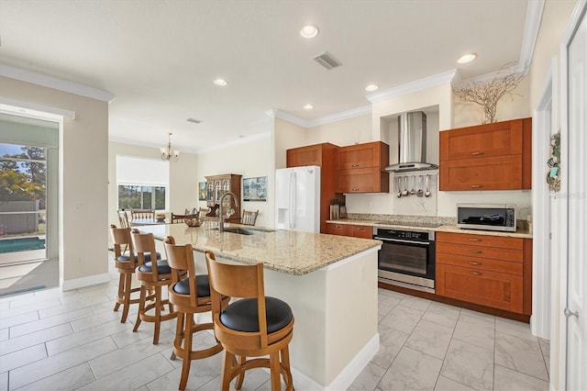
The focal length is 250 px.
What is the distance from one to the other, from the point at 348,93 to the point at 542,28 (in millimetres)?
2198

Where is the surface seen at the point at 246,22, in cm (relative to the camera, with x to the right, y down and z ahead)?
(-44, -162, 236)

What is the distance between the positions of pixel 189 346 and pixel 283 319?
0.83m

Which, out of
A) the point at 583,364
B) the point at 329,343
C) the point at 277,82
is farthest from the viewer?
the point at 277,82

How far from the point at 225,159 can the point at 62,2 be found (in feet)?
18.5

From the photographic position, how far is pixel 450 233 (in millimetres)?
3051

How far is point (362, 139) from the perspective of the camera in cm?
468

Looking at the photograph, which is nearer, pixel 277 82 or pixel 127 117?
pixel 277 82

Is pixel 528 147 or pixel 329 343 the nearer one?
pixel 329 343

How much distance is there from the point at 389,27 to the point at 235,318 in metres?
2.81

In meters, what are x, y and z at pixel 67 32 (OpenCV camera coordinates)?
(-2.22, -1.60, 2.47)

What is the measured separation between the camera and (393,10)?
220 cm

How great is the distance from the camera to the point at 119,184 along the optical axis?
688 cm

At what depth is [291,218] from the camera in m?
4.44

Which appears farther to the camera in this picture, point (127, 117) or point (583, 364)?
point (127, 117)

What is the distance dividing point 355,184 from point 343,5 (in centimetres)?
264

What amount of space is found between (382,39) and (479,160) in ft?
6.13

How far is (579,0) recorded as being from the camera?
1.14 metres

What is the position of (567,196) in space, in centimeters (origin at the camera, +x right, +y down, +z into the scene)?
(145, 1, 133)

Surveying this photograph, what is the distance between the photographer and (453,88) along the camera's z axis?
3.50 metres

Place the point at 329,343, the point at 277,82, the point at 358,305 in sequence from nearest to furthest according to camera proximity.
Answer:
the point at 329,343 < the point at 358,305 < the point at 277,82

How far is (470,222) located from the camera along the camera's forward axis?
304cm

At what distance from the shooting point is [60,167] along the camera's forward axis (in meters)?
3.57
